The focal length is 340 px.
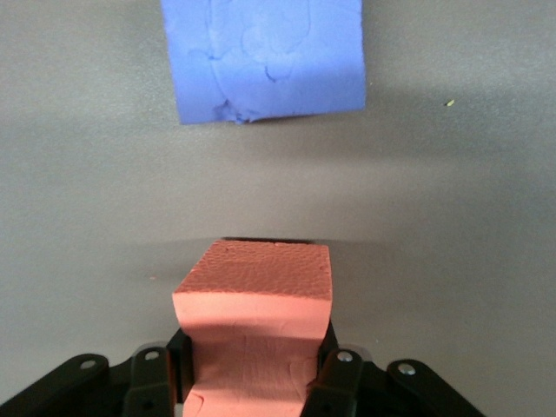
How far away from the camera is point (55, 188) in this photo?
183mm

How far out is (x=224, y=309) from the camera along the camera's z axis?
12.4cm

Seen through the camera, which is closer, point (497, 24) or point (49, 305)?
point (497, 24)

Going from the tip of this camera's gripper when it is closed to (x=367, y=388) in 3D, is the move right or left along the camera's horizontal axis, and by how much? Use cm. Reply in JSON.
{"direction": "right", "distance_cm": 3.8}

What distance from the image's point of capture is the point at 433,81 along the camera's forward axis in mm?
157

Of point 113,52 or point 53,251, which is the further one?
point 53,251

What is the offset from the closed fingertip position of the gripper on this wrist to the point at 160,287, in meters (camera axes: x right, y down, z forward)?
(-0.061, -0.018, 0.034)

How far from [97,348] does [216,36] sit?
0.674 ft

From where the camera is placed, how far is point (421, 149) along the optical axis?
167 mm

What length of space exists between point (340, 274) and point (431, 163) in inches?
2.98

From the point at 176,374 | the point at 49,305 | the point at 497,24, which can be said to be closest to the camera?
the point at 176,374

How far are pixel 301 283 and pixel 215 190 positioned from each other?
0.075 metres

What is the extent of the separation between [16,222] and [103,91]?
3.70 inches

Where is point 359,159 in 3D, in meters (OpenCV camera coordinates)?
(0.040, -0.027, 0.170)

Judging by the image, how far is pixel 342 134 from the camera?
0.167 metres

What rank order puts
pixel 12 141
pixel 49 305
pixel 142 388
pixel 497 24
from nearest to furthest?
1. pixel 142 388
2. pixel 497 24
3. pixel 12 141
4. pixel 49 305

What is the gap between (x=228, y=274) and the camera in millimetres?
136

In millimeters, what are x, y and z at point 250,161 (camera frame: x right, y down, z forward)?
(-15, -26, 173)

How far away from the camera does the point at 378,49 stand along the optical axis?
155 mm

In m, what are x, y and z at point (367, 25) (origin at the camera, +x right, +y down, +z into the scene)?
(0.039, -0.085, 0.152)

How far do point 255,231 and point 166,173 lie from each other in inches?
2.23

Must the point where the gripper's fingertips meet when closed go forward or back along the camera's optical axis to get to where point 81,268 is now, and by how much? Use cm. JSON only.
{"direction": "forward", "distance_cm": 3.3}

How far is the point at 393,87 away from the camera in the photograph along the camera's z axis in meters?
0.159

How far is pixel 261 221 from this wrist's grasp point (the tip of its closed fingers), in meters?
0.060

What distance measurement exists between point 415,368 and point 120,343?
182 mm

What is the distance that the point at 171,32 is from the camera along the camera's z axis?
0.101 meters

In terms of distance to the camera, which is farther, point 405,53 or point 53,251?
point 53,251
